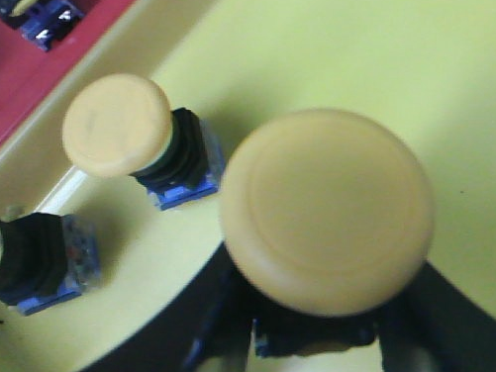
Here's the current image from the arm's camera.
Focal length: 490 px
If this photo were mirrored side-to-side, on which side of centre would the yellow tray at pixel (466,27) be: right or left?

left

Which half of the photo could be discarded by mistake without losing the pale yellow button at pixel (326,200), right or left?

left

